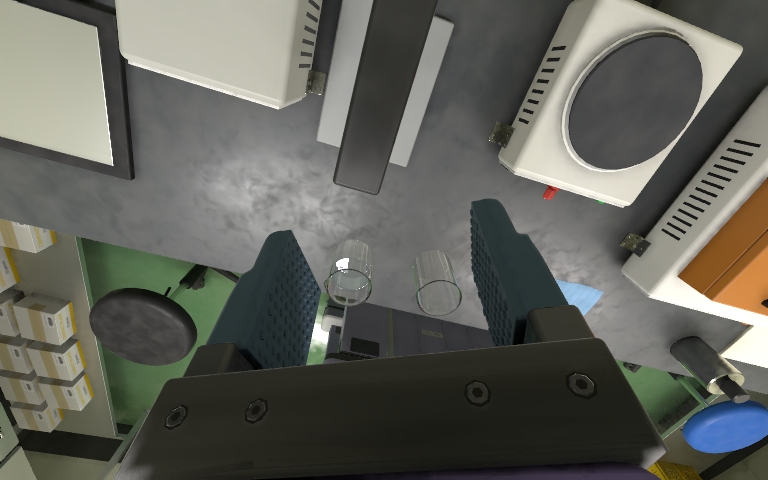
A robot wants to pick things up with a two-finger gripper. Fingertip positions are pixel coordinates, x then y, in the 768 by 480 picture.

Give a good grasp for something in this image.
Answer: [[324, 260], [379, 265]]

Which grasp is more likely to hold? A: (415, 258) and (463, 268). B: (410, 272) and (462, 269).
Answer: B

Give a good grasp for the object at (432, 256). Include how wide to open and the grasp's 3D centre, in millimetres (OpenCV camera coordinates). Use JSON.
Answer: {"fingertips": [[410, 278], [455, 267]], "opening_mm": 73, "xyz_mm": [78, 53, 503]}

